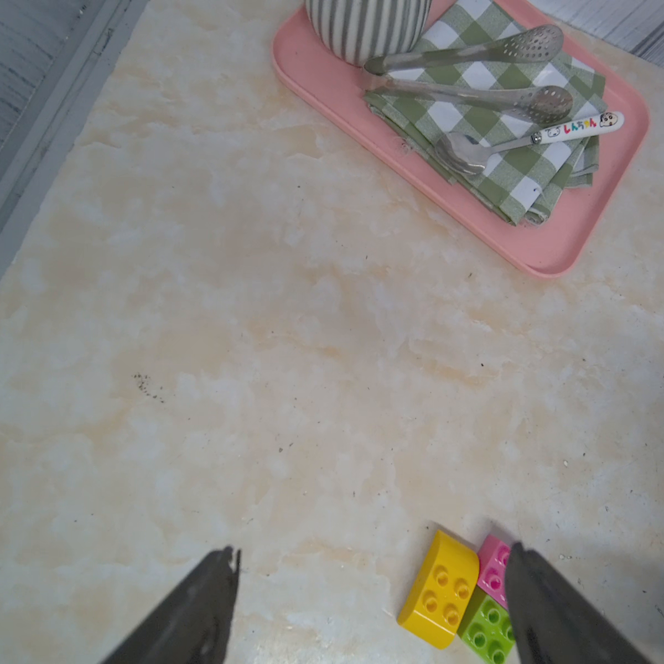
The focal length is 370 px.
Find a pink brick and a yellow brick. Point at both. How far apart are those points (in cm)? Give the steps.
Pink brick: pixel (495, 549), depth ≈ 25.4 cm
Yellow brick: pixel (432, 612), depth ≈ 23.9 cm
Gap across the image ≈ 5.5 cm
Depth gap = 25.4 - 23.9 = 1.5 cm
Distance = sqrt(gap across the image^2 + depth gap^2) = sqrt(5.5^2 + 1.5^2) = 5.7 cm
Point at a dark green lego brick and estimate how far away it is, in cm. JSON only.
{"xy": [484, 630], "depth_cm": 24.1}
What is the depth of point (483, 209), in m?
0.309
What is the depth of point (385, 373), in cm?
27.8
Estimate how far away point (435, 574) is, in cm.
24.3
